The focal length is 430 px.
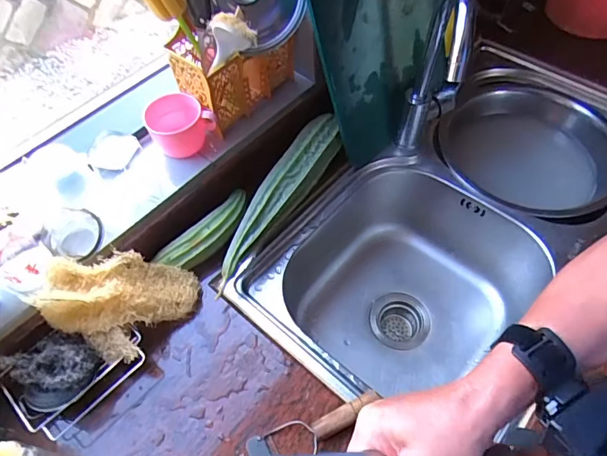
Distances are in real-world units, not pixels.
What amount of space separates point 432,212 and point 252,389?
1.752ft

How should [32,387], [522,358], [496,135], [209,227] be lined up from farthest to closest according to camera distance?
[496,135]
[209,227]
[32,387]
[522,358]

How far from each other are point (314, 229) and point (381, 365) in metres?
0.270

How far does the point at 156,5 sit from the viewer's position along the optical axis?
22.78 inches

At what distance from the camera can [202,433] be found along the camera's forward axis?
1.720 ft

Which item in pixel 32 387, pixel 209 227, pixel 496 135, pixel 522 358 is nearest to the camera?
pixel 522 358

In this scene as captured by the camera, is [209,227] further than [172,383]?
Yes

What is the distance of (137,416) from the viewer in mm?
542

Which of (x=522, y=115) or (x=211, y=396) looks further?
(x=522, y=115)

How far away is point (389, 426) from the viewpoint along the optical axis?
12.76 inches

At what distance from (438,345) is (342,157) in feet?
1.231

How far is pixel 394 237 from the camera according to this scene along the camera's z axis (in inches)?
34.31

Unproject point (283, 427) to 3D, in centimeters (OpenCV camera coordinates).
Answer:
(-2.4, 23.8, 51.7)

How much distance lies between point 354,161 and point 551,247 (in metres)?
0.334

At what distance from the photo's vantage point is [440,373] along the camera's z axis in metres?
0.747

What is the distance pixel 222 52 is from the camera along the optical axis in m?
0.586

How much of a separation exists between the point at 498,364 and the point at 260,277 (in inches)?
15.39

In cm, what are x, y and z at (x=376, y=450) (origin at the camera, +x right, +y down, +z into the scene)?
(5.6, 16.9, 33.0)

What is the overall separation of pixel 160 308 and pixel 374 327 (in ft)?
1.317

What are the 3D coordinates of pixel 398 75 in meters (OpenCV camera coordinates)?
(0.164, -0.262, 0.746)

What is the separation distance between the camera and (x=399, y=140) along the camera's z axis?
770 millimetres

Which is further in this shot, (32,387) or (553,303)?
(32,387)

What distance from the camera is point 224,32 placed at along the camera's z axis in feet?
1.787
